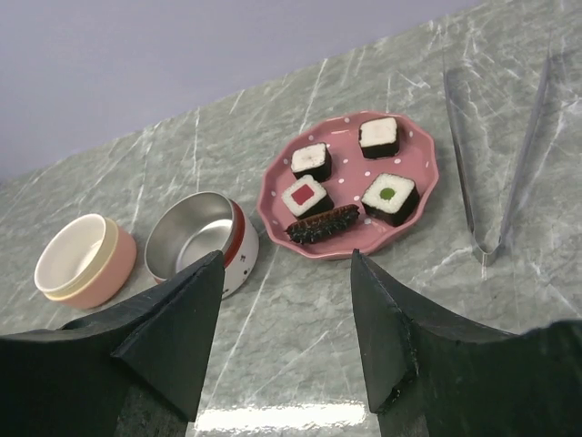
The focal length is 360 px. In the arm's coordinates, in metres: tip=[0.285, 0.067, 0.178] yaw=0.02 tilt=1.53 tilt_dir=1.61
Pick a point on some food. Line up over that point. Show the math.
Food: at (391, 199)
Going straight down, the gripper lands at: (383, 367)
Gap right in the image ≈ 0.033 m
Gap up in the image ≈ 0.136 m
Image right, in the arm's axes = (cos(yaw), sin(yaw)) = (cos(0.02), sin(0.02)) = (1.000, 0.020)
Image up, in the arm's axes = (-sin(yaw), cos(yaw)) = (-0.020, 1.000)
Move = gap right · image right + gap up · image up = 0.033 · (1.000, 0.020) + 0.136 · (-0.020, 1.000) = (0.030, 0.137) m
Target = tip + move = (0.285, 0.067) + (0.030, 0.137) = (0.315, 0.204) m
Length of the move = √(0.030² + 0.137²) = 0.140 m
Already lined up (within 0.02 m)? 0.140 ≥ 0.02, so no
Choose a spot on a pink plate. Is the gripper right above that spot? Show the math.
Pink plate: at (355, 172)
Going straight down, the gripper lands at: (383, 367)
Gap right in the image ≈ -0.002 m
Gap up in the image ≈ 0.202 m
Image right, in the arm's axes = (cos(yaw), sin(yaw)) = (cos(0.02), sin(0.02)) = (1.000, 0.020)
Image up, in the arm's axes = (-sin(yaw), cos(yaw)) = (-0.020, 1.000)
Move = gap right · image right + gap up · image up = -0.002 · (1.000, 0.020) + 0.202 · (-0.020, 1.000) = (-0.006, 0.202) m
Target = tip + move = (0.285, 0.067) + (-0.006, 0.202) = (0.279, 0.269) m
Length of the move = √((-0.006)² + 0.202²) = 0.202 m
Lined up (within 0.02 m)? 0.202 ≥ 0.02, so no
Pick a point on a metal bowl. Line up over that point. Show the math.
Metal bowl: at (198, 227)
Going straight down, the gripper lands at: (383, 367)
Gap right in the image ≈ -0.195 m
Gap up in the image ≈ 0.173 m
Image right, in the arm's axes = (cos(yaw), sin(yaw)) = (cos(0.02), sin(0.02)) = (1.000, 0.020)
Image up, in the arm's axes = (-sin(yaw), cos(yaw)) = (-0.020, 1.000)
Move = gap right · image right + gap up · image up = -0.195 · (1.000, 0.020) + 0.173 · (-0.020, 1.000) = (-0.198, 0.169) m
Target = tip + move = (0.285, 0.067) + (-0.198, 0.169) = (0.087, 0.236) m
Length of the move = √((-0.198)² + 0.169²) = 0.260 m
Already lined up (within 0.02 m)? 0.260 ≥ 0.02, so no
